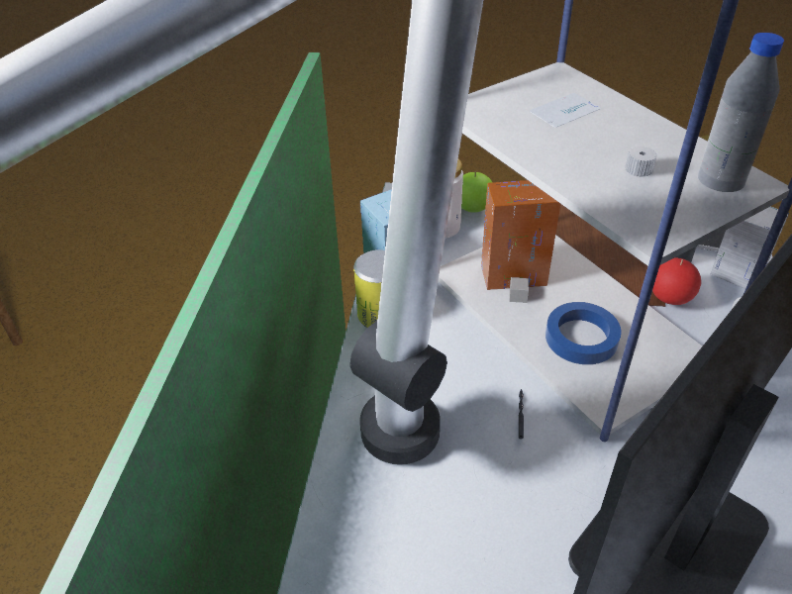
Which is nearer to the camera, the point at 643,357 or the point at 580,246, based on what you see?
the point at 643,357

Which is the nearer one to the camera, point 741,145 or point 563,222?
point 741,145

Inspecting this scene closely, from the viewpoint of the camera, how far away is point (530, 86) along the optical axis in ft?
3.566

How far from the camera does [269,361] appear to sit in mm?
1163

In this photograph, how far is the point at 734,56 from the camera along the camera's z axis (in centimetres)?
336.5

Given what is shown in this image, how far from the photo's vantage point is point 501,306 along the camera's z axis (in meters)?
1.197

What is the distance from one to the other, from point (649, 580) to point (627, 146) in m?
0.534

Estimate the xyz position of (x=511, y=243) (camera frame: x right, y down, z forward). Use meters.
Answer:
(0.179, -0.084, 1.160)

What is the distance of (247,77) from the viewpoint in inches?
130.21

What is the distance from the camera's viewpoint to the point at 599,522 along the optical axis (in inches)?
17.22

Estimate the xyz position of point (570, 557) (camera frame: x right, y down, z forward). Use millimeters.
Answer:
(208, 310, 891)

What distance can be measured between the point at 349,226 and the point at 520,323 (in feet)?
4.684

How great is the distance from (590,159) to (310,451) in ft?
2.816

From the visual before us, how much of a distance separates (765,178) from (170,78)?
115.10 inches

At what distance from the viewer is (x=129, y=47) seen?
52.2 cm

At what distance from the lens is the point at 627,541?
533mm
